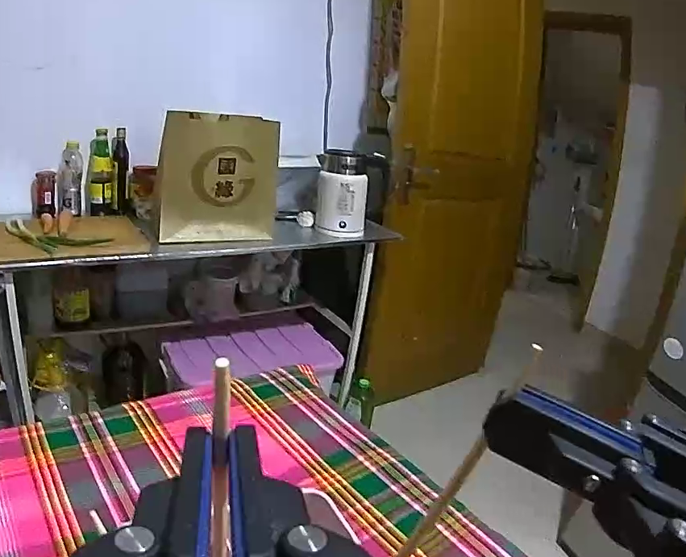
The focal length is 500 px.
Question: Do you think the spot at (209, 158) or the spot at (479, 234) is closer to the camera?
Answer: The spot at (209, 158).

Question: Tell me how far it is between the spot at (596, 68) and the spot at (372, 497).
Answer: About 349.9 centimetres, straight-line.

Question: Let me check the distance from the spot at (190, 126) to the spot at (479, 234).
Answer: approx 123.6 centimetres

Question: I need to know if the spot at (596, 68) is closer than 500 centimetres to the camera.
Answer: Yes

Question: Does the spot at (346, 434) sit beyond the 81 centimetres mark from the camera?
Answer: No

